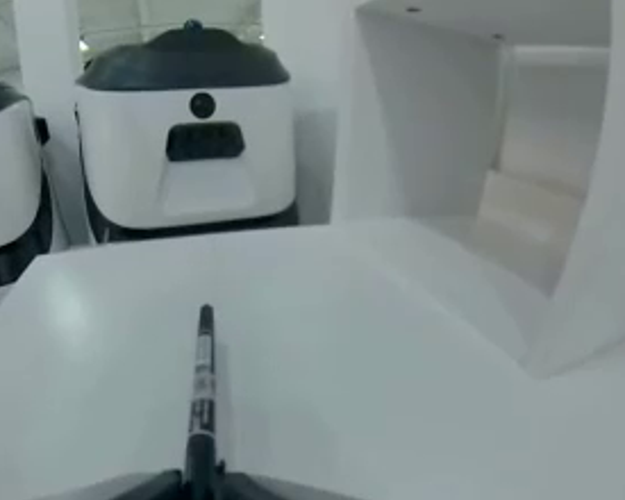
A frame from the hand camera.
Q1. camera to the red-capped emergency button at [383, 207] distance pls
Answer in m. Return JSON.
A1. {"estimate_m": null}

